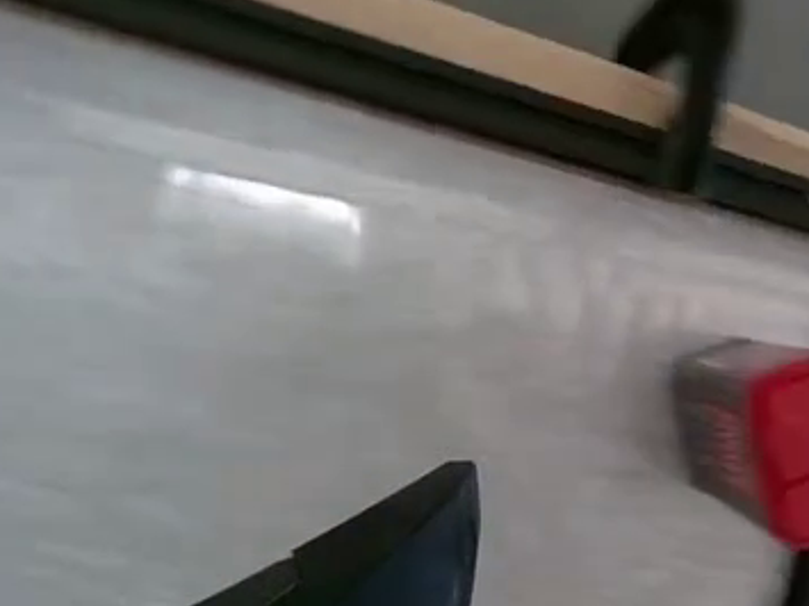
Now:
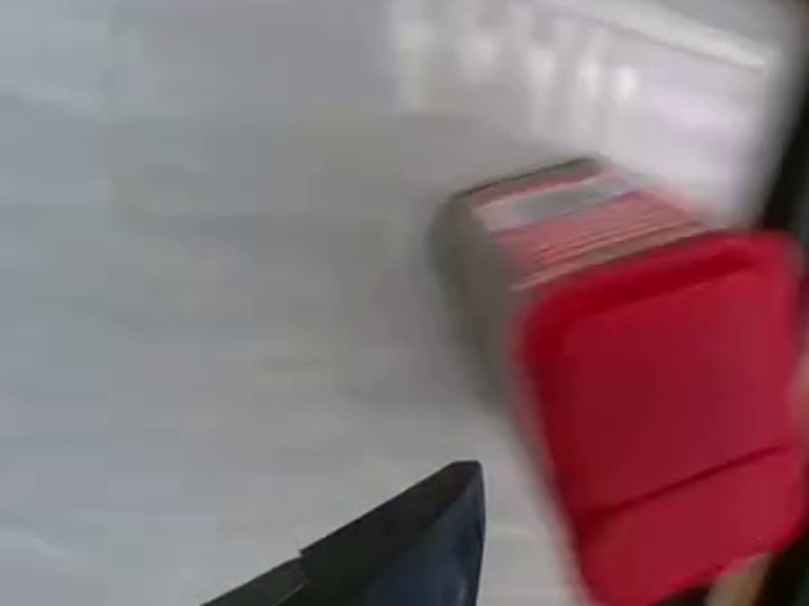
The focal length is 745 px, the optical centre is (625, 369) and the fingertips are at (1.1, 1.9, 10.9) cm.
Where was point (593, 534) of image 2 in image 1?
[783, 495]
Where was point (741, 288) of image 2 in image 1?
out of view
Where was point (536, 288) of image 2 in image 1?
[749, 376]
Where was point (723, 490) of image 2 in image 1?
out of view
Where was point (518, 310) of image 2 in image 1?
[749, 389]
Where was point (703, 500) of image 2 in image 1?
out of view
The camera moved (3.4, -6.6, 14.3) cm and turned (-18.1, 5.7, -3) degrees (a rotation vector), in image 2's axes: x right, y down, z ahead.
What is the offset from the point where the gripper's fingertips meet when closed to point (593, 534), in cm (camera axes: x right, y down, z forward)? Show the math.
In image 1: (783, 495)
Lens distortion: small
Corrected for the turn = (783, 495) rotated by (18.1, -5.7, 3) degrees = (705, 263)
Parallax in y = 263 − 534 = -271 px
Pixels from centre = 263 − 369 = -106 px
Depth = (focal length × move down − pixels from centre × move ahead) / parallax = (745 × (-6.6) − (-106) × 14.3) / (-271) = (-4917 − (-1515.8)) / (-271) = -3401.2 / (-271) = 12.6 cm
Right of the camera = (x − centre x) × depth / focal length = (593 − 625) × 12.6 / 745 = -0.5 cm
Down from the camera = (y − centre y) × depth / focal length = (534 − 369) × 12.6 / 745 = 2.8 cm
From the fingertips = (right, down, depth) − fingertips = (-0.5, 2.8, 12.6) − (1.1, 1.9, 10.9) = (-1.6, 0.9, 1.7) cm
Between the fingers? maybe
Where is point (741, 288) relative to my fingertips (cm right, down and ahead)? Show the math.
In image 1: out of view, so can't triangulate
Estimated depth ≈ 11.8 cm
Right of the camera = (x − centre x) × depth / focal length = (741 − 625) × 11.8 / 745 = 1.8 cm
Down from the camera = (y − centre y) × depth / focal length = (288 − 369) × 11.8 / 745 = -1.3 cm
From the fingertips = (right, down, depth) − fingertips = (1.8, -1.3, 11.8) − (1.1, 1.9, 10.9) = (0.7, -3.2, 0.9) cm
Between the fingers? no
